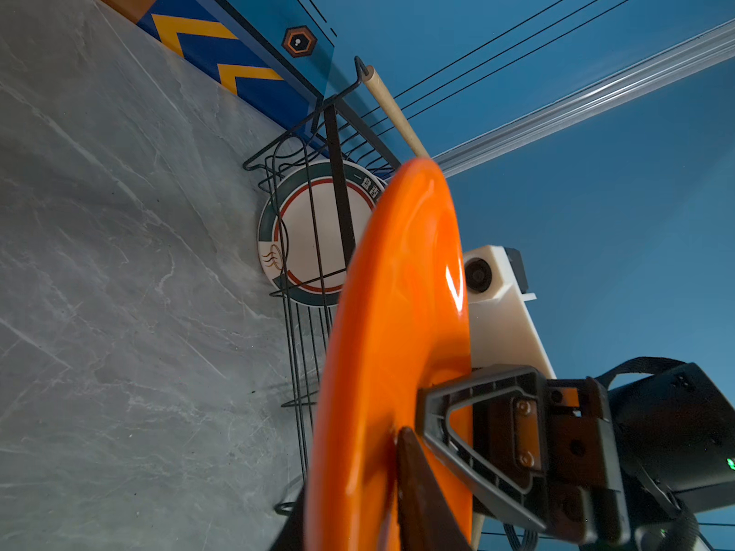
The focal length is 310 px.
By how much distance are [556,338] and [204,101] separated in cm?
74.0

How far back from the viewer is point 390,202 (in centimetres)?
8.1

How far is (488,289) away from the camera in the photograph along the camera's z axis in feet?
0.64

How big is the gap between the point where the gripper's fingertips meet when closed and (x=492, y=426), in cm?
8.8

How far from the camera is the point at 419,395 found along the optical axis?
0.397ft

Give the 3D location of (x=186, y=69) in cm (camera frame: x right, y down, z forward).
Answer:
(-22.0, -23.5, 37.3)

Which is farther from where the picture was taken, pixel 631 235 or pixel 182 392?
pixel 631 235

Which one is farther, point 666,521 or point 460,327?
point 666,521

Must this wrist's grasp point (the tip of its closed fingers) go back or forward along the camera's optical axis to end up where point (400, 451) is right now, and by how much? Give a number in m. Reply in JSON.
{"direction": "back", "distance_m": 0.017}

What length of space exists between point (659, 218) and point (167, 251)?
0.81m

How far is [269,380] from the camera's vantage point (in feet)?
1.22

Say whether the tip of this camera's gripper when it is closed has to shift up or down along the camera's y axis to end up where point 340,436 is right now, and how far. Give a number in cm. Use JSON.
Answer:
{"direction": "up", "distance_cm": 2.2}

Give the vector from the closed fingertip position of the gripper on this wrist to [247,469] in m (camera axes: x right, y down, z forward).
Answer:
(-0.123, 0.136, 0.226)

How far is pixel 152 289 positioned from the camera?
11.07 inches

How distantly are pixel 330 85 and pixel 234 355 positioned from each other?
40.8 cm

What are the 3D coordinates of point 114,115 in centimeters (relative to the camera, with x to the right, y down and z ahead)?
(-23.6, -14.0, 28.8)

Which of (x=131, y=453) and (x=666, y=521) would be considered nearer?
(x=666, y=521)

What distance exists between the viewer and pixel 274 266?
15.97 inches

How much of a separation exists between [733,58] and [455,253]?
0.83m

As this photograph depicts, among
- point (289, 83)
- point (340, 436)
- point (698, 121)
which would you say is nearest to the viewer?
point (340, 436)

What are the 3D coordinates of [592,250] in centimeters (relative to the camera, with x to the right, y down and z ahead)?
(46.6, -5.0, 63.5)

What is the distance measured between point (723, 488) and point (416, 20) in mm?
517

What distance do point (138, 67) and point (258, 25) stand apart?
0.486 feet

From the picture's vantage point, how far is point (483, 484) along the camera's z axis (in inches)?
4.97

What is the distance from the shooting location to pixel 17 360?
200 mm

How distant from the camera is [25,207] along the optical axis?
220 millimetres

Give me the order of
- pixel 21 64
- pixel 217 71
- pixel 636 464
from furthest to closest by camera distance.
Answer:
pixel 217 71, pixel 21 64, pixel 636 464
